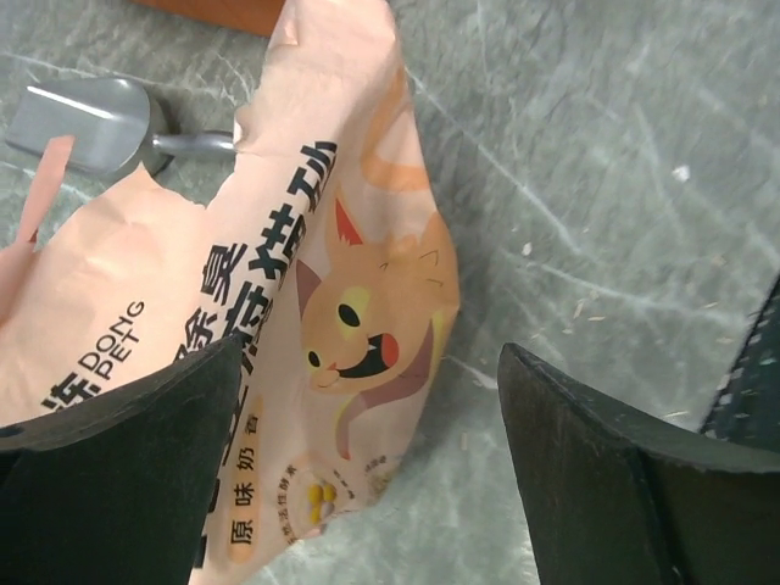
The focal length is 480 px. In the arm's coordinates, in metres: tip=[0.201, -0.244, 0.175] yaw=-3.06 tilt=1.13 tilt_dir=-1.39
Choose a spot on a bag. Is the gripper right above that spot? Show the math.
Bag: pixel (318, 258)
Where the gripper would land: (413, 375)
Error right in the picture: about -0.033 m
Error up in the picture: about 0.045 m
Picture right, in the arm's axes = (cos(yaw), sin(yaw)) = (cos(-3.06), sin(-3.06)) = (-0.997, -0.082)
Picture up, in the arm's axes = (-sin(yaw), cos(yaw)) = (0.082, -0.997)
Move = error right * picture right + error up * picture up = -0.033 * (-0.997, -0.082) + 0.045 * (0.082, -0.997) = (0.037, -0.042) m
New position = tip + move = (0.201, -0.244) + (0.037, -0.042) = (0.238, -0.286) m
Length of the move = sqrt(0.037^2 + (-0.042)^2) = 0.056 m
Lined up (within 0.02 m)? 0.056 >= 0.02, so no
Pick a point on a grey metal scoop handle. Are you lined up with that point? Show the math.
Grey metal scoop handle: pixel (210, 143)
Where the gripper would land: (413, 375)
Error right in the picture: about -0.140 m
Error up in the picture: about 0.154 m
Picture right, in the arm's axes = (cos(yaw), sin(yaw)) = (cos(-3.06), sin(-3.06)) = (-0.997, -0.082)
Picture up, in the arm's axes = (-sin(yaw), cos(yaw)) = (0.082, -0.997)
Move = error right * picture right + error up * picture up = -0.140 * (-0.997, -0.082) + 0.154 * (0.082, -0.997) = (0.152, -0.142) m
New position = tip + move = (0.201, -0.244) + (0.152, -0.142) = (0.353, -0.386) m
Length of the move = sqrt(0.152^2 + (-0.142)^2) = 0.208 m
Lined up (within 0.02 m)? 0.208 >= 0.02, so no
